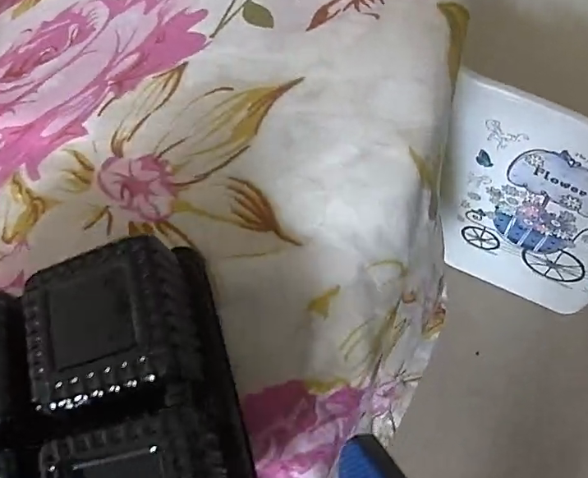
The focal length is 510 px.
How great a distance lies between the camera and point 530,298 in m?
0.454

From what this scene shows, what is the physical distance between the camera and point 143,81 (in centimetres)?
21.7

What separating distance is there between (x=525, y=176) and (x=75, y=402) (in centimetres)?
30.2

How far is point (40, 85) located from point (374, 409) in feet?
0.826

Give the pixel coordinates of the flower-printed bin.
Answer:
(585,117)

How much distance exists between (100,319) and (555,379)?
442 mm

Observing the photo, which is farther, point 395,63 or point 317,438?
point 395,63

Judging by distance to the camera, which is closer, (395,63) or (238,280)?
(238,280)

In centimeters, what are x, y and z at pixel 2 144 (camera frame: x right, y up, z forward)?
(-14.2, 5.2, 22.0)

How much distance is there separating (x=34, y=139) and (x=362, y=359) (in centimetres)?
17.8

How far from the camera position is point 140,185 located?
19.2 centimetres

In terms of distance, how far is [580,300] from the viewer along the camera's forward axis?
414 mm

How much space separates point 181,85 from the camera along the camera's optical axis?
21.1 centimetres

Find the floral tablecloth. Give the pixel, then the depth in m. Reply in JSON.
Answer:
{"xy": [175, 76], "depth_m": 0.215}

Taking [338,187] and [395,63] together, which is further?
[395,63]

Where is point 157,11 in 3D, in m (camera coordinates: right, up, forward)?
(-0.065, 0.124, 0.246)

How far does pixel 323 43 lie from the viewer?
21.0 centimetres

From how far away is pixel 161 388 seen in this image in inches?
4.93

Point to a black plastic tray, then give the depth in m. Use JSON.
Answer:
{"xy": [92, 412], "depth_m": 0.124}

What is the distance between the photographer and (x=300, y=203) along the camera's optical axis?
0.173 m
